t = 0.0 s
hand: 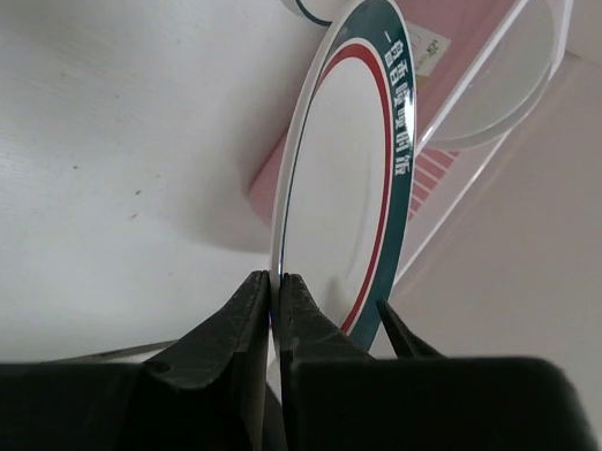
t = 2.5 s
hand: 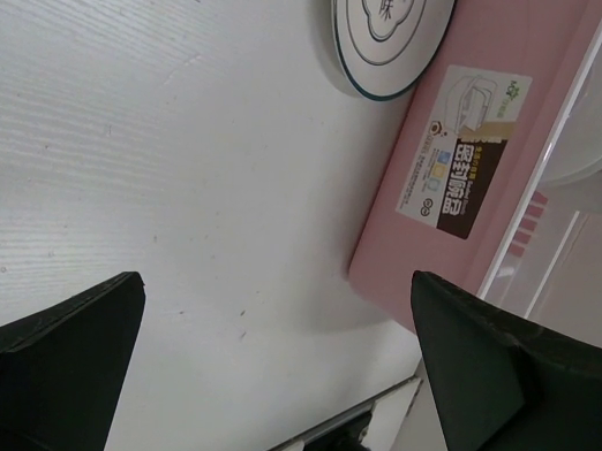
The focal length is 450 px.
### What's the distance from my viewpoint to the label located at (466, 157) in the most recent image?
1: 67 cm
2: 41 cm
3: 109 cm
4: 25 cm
2

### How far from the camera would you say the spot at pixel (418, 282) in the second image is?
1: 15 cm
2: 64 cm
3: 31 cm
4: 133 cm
1

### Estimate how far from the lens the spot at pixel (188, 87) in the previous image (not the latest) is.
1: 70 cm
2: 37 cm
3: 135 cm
2

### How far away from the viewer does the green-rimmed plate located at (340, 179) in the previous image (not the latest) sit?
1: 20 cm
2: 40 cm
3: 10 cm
1

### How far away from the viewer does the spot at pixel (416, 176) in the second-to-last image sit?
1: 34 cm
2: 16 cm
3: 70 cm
3

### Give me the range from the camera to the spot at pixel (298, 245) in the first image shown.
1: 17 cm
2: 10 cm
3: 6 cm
1

